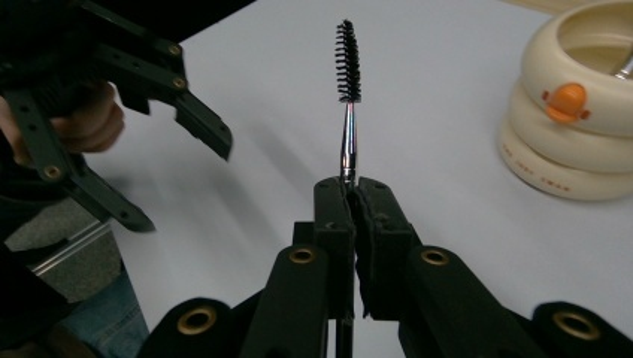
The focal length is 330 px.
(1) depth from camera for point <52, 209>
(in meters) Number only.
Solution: 1.288
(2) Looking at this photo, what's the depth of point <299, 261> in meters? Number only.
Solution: 0.068
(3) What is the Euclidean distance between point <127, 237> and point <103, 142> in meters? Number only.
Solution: 0.109
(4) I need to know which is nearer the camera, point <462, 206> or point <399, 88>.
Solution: point <462, 206>
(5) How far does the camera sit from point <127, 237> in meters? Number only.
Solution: 0.301
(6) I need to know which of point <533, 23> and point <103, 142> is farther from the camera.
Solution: point <533, 23>
